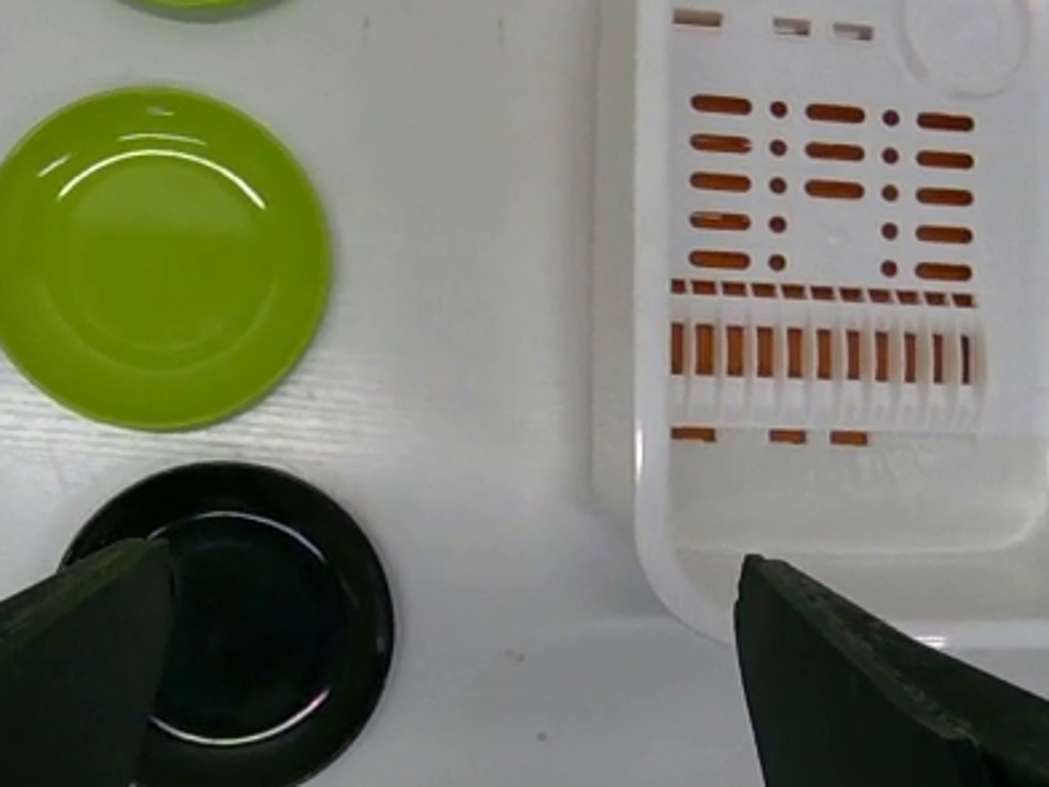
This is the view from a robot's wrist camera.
Please work out how wide the lime green plate at (153, 231) is. 15.0 centimetres
How far away from the viewer does the plastic bin sit? 51.0 centimetres
